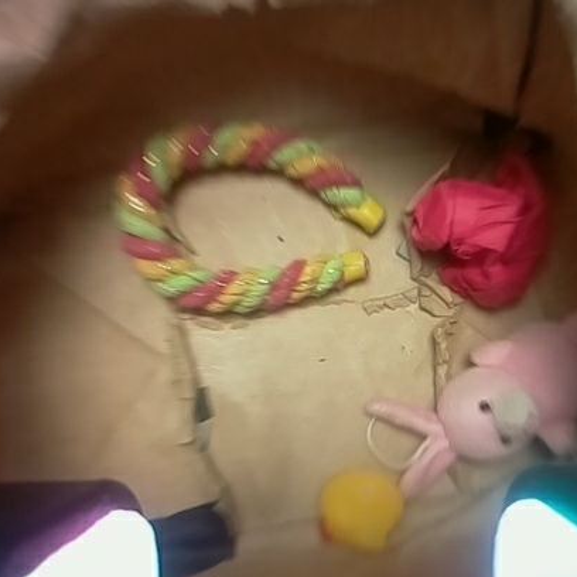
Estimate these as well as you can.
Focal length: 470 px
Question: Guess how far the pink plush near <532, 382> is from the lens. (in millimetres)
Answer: 170 millimetres

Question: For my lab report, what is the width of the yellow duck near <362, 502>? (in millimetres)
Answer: 31 millimetres

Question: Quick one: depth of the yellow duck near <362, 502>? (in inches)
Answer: 7.1 inches

